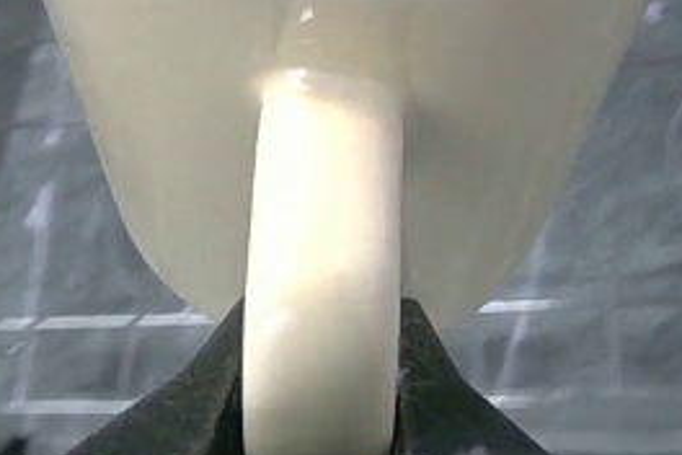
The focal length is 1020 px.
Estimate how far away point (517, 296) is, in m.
0.348
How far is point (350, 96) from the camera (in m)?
0.096
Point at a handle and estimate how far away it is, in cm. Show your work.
Position in the image: (321, 267)
Edges: (247, 309), (399, 317)
Size in pixels = √((399 - 247)² + (317 - 309)²) = 152 px
Actual size ≈ 1.4 cm
Depth = focal length × actual size / size in pixels = 1020 × 1.4 / 152 = 9.4 cm
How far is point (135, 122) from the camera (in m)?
0.115
